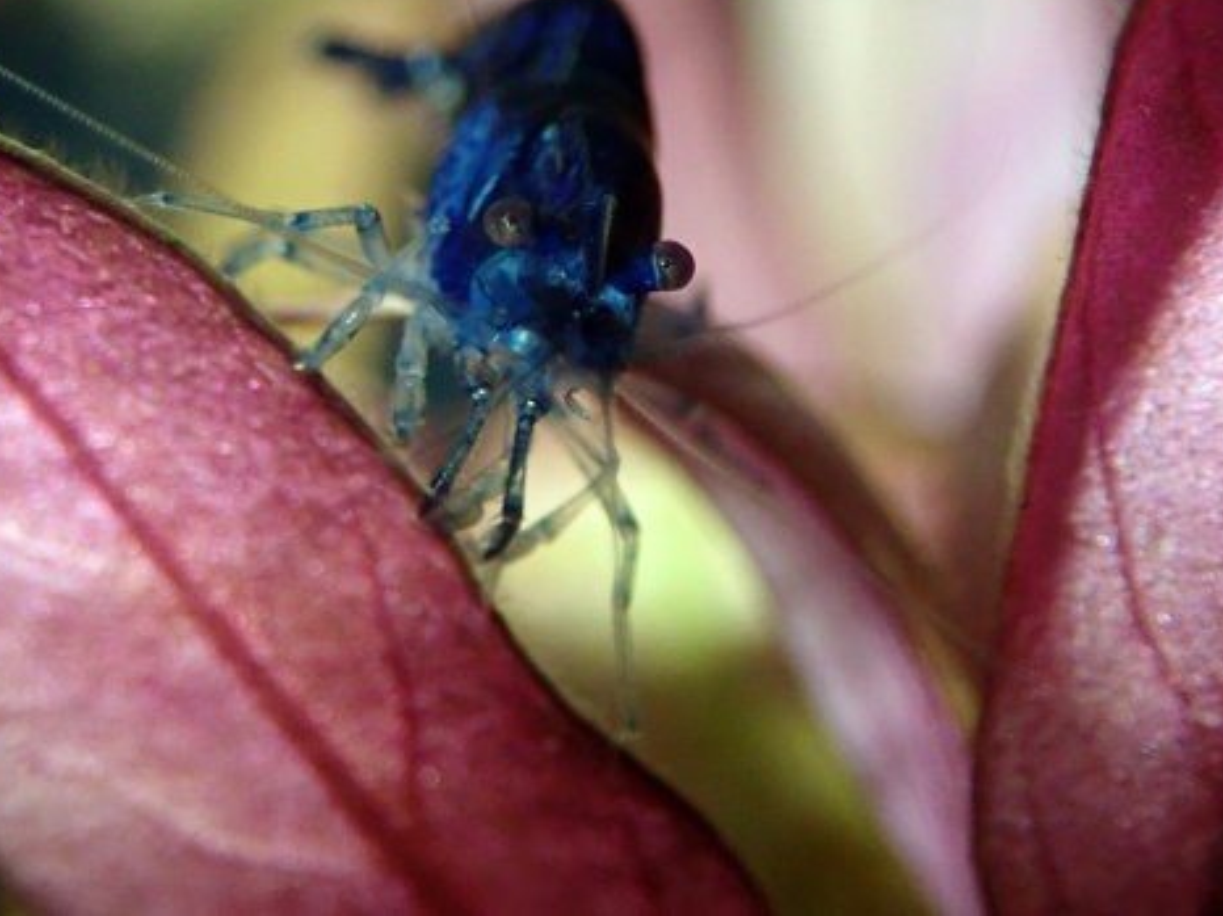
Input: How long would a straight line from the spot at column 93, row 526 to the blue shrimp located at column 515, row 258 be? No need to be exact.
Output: Straight-line distance, the spot at column 93, row 526 to the blue shrimp located at column 515, row 258: 15mm.
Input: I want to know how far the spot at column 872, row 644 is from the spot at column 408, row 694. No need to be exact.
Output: Straight-line distance, the spot at column 872, row 644 to the spot at column 408, row 694: 10mm.
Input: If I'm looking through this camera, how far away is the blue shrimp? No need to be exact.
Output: The blue shrimp has a depth from the camera of 43mm.
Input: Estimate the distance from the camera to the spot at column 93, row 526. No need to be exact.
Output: From the viewpoint of this photo, the spot at column 93, row 526 is 30mm away.
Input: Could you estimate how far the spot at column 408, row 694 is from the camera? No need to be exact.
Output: The distance from the camera to the spot at column 408, row 694 is 31mm.
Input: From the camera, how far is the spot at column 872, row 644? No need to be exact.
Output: The picture puts the spot at column 872, row 644 at a depth of 37mm.
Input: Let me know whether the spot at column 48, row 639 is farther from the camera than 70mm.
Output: No
